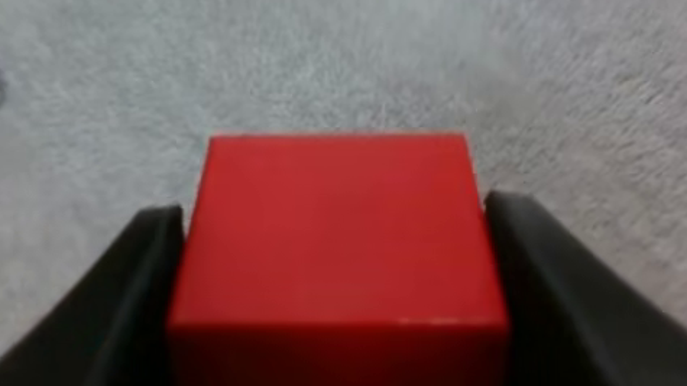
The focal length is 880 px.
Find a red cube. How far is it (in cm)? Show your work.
Location: (339, 278)
Edges: (181, 269), (495, 269)
Size in the image = 495 − 181 = 314 px
Real size ≈ 3.9 cm
Depth = focal length × real size ÷ size in the image = 880 × 3.9 ÷ 314 = 10.9 cm
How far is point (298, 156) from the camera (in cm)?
13.2
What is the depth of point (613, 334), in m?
0.083
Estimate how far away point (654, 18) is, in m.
0.348
